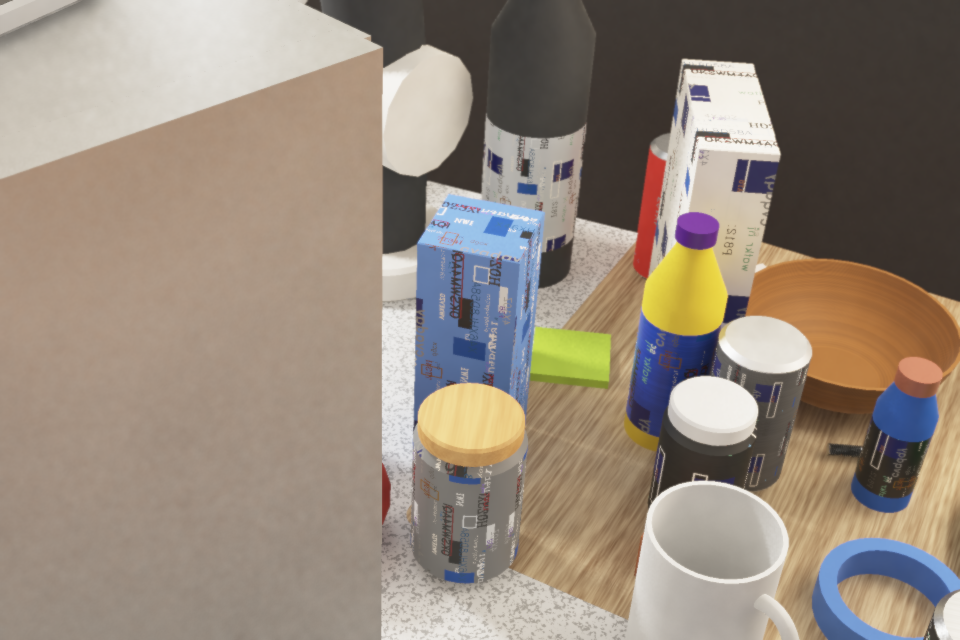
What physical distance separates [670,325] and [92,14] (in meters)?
0.596

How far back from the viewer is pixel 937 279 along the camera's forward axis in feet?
4.765

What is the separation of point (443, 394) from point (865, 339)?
44.9 cm

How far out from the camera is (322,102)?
0.331m

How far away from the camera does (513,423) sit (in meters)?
0.782

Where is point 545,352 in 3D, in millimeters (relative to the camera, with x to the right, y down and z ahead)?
(55, 27, 1034)

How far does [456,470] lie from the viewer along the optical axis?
0.769m

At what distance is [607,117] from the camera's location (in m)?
1.506

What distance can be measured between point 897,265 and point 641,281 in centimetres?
47.3

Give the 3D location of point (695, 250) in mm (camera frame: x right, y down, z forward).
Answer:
(152, -49, 861)

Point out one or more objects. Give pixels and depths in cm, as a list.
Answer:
- jar [467, 482]: 77.0 cm

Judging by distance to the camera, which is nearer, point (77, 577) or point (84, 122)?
point (84, 122)

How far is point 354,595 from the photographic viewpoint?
1.492 feet

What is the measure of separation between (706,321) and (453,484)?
0.764ft

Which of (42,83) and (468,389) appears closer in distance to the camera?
(42,83)

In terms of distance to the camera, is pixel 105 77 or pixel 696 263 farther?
pixel 696 263

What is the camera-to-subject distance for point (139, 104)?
0.303 meters

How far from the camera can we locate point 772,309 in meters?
1.069
